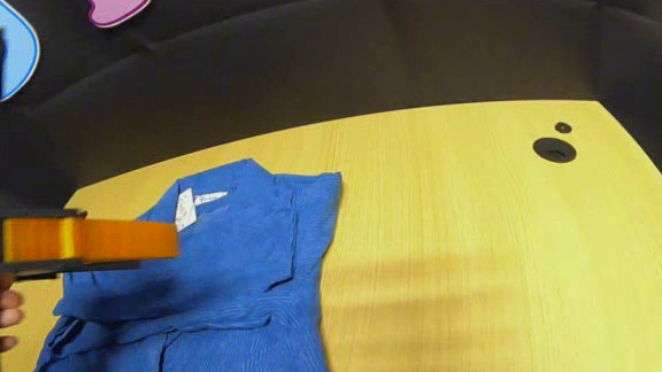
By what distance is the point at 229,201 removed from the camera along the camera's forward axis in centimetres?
49.1

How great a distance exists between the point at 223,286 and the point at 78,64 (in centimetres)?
49.7

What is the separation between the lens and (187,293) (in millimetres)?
355

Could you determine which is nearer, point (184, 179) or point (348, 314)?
point (348, 314)

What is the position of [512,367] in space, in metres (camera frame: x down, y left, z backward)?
(0.136, -0.143, -0.218)

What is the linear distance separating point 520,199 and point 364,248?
7.13 inches

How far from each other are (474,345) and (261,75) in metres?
0.479

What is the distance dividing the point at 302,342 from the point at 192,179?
398mm

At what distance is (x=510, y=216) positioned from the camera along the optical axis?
34.4 centimetres

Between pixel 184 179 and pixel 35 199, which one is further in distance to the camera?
pixel 35 199

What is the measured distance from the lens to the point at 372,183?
443 mm

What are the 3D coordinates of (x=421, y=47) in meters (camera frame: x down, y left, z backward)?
(-0.224, -0.132, -0.473)

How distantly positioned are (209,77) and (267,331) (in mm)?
438

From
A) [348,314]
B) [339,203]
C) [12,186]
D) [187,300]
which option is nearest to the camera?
[348,314]

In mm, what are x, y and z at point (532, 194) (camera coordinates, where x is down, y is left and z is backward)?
(-5, -220, -361)

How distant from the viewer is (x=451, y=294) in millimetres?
288

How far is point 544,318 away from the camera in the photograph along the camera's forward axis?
24.3 cm

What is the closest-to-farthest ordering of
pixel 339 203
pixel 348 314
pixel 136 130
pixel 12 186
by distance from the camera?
pixel 348 314 → pixel 339 203 → pixel 136 130 → pixel 12 186

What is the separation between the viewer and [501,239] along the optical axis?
1.057 ft

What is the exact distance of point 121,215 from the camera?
0.599 meters

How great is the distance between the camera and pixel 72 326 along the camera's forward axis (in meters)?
0.343

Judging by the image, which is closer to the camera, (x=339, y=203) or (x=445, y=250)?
(x=445, y=250)

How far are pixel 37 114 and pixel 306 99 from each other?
20.81 inches
